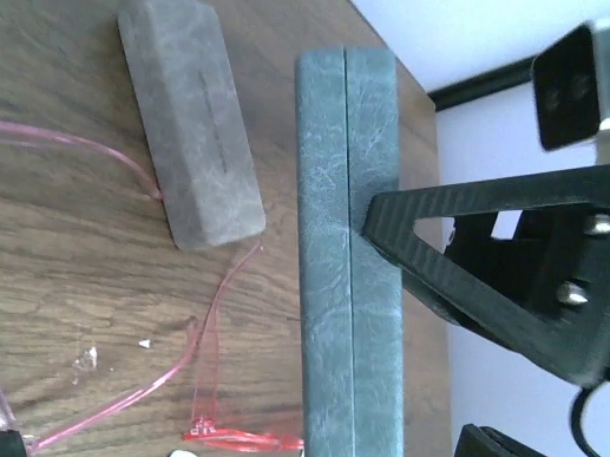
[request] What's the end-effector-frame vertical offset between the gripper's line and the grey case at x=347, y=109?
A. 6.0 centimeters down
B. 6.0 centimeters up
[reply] B.
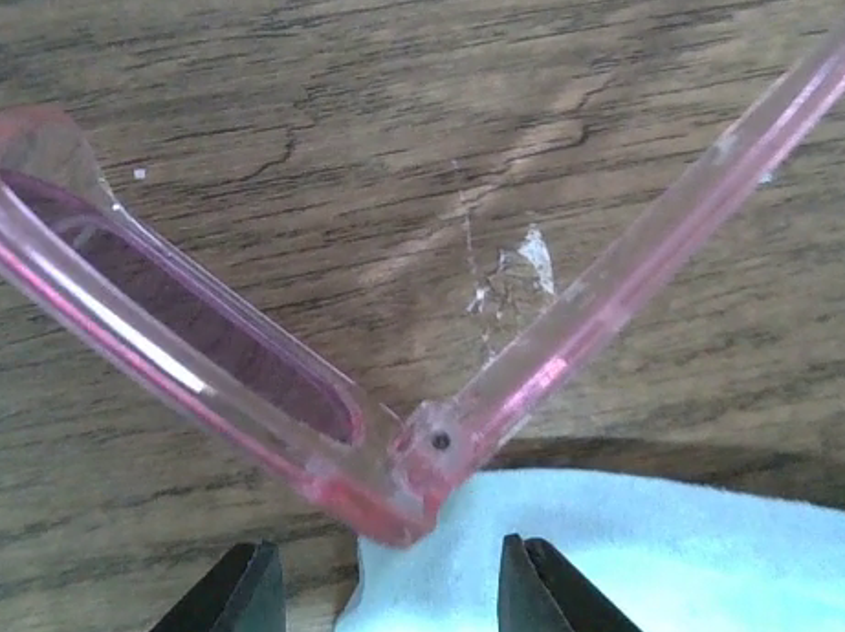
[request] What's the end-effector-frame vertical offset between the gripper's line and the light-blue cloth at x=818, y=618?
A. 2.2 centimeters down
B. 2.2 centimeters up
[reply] A.
